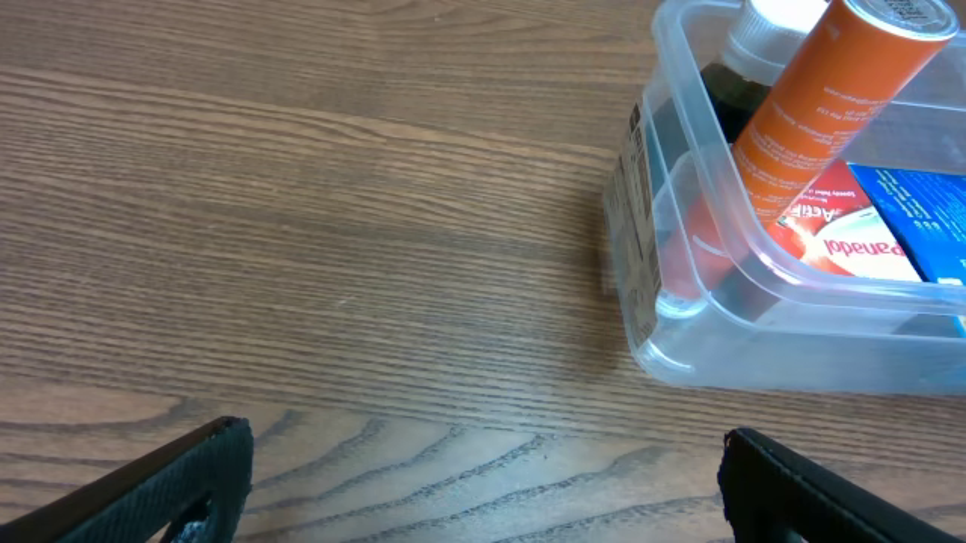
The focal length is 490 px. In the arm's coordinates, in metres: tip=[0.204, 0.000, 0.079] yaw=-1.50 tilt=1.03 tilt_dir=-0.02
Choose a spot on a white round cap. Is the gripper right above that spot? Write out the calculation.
White round cap: pixel (773, 24)
Spot straight below the gripper: (442, 508)
Offset right in the image ~ 0.094 m
Offset up in the image ~ 0.135 m
Image right, in the arm's axes = (cos(yaw), sin(yaw)) = (cos(-1.50), sin(-1.50)) = (0.071, -0.997)
Image up, in the arm's axes = (-sin(yaw), cos(yaw)) = (0.997, 0.071)
Move = offset right * image right + offset up * image up = 0.094 * (0.071, -0.997) + 0.135 * (0.997, 0.071) = (0.141, -0.084) m
Target = tip + move = (0.204, 0.000) + (0.141, -0.084) = (0.345, -0.084) m
Distance to move = sqrt(0.141**2 + (-0.084)**2) = 0.164 m
Lined up (within 0.02 m)? 0.164 >= 0.02, so no
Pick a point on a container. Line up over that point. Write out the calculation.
Container: pixel (800, 329)
Spot straight below the gripper: (442, 508)
Offset right in the image ~ 0.119 m
Offset up in the image ~ 0.054 m
Image right, in the arm's axes = (cos(yaw), sin(yaw)) = (cos(-1.50), sin(-1.50)) = (0.071, -0.997)
Image up, in the arm's axes = (-sin(yaw), cos(yaw)) = (0.997, 0.071)
Move = offset right * image right + offset up * image up = 0.119 * (0.071, -0.997) + 0.054 * (0.997, 0.071) = (0.062, -0.115) m
Target = tip + move = (0.204, 0.000) + (0.062, -0.115) = (0.266, -0.115) m
Distance to move = sqrt(0.062**2 + (-0.115)**2) = 0.131 m
Already lined up (within 0.02 m)? 0.131 >= 0.02, so no
